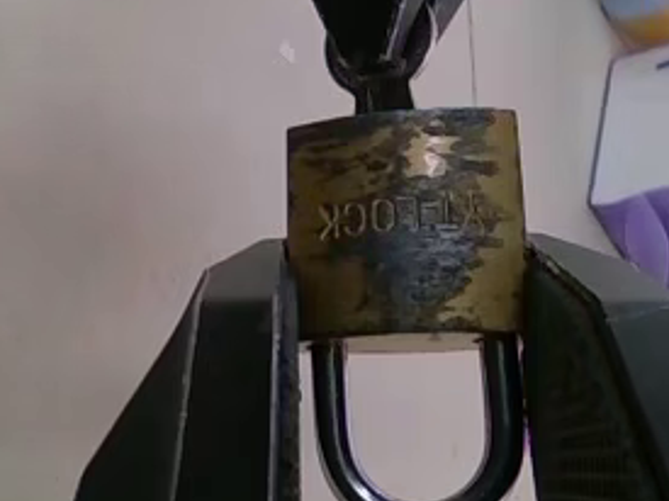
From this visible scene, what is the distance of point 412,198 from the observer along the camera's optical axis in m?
0.095

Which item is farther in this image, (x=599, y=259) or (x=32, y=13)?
(x=32, y=13)

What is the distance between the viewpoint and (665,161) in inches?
16.06

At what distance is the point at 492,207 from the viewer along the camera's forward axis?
96mm

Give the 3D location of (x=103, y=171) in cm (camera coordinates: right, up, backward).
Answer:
(-4.8, 1.6, -19.4)

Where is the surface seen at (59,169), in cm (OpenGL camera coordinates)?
(-5.4, 1.6, -18.5)

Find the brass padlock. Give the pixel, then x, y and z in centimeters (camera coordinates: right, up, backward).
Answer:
(402, 224), at (0.6, 0.3, -9.5)

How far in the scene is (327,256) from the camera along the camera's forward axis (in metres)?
0.095

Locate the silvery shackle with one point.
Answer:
(409, 456)

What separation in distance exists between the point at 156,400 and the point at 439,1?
6.3 cm

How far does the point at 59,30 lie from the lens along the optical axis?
0.191 m

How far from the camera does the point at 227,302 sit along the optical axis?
81 mm

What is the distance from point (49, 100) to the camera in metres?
0.186

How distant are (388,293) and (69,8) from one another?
0.129 metres

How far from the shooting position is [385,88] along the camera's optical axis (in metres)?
0.106

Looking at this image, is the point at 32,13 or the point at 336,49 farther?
the point at 32,13

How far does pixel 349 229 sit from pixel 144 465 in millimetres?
37

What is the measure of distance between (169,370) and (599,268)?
4.0 centimetres
